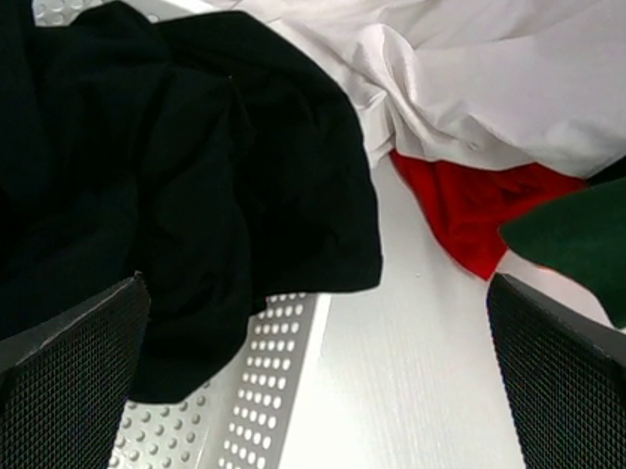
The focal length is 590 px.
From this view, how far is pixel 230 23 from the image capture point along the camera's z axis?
0.37 metres

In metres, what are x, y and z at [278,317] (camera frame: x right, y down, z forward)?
(-0.023, 0.055, 0.390)

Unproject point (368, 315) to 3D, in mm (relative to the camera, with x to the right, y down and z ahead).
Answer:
(44, 64, 465)

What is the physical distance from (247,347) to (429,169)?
21.9cm

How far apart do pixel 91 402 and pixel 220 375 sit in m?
0.30

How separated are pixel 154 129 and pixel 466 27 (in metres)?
0.31

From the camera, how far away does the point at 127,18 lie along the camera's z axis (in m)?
0.35

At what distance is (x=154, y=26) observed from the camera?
0.36 meters

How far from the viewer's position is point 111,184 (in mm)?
327

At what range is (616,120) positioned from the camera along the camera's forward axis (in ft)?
1.18

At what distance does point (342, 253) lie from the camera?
36.6cm

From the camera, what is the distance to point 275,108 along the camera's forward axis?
0.38 m

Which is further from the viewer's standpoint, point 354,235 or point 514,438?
point 514,438

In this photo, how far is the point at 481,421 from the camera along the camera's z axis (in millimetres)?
489

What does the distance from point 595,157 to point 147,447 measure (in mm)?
343

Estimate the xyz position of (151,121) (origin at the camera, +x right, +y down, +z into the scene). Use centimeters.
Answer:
(-9.1, -6.4, 32.8)

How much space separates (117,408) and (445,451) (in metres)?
0.39

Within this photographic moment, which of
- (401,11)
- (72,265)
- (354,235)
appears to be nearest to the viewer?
(72,265)

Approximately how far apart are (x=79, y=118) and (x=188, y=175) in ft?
0.22

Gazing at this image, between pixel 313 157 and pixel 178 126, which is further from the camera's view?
pixel 313 157

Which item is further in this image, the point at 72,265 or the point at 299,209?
the point at 299,209

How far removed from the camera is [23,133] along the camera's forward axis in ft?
1.00

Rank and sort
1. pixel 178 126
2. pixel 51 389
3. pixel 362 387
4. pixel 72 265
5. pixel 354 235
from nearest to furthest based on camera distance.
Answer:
pixel 51 389 < pixel 72 265 < pixel 178 126 < pixel 354 235 < pixel 362 387
